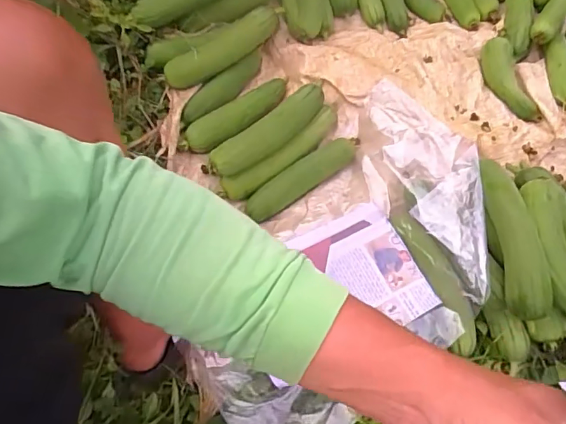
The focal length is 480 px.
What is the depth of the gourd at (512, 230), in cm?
66.6
